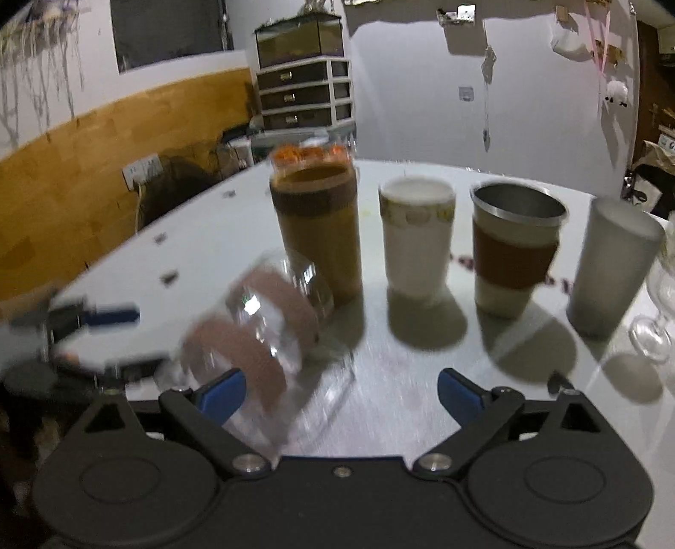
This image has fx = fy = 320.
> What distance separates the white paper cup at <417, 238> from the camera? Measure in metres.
I'd say 0.249 metres.
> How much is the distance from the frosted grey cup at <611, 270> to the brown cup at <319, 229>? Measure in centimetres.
Looks like 24.3 centimetres.
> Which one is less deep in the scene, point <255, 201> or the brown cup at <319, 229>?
The brown cup at <319, 229>, it seems.
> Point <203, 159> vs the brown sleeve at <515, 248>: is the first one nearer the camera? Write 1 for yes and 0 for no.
0
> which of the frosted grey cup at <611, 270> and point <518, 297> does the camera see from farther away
That's point <518, 297>.
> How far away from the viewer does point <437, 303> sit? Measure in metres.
Its depth is about 0.289 metres.
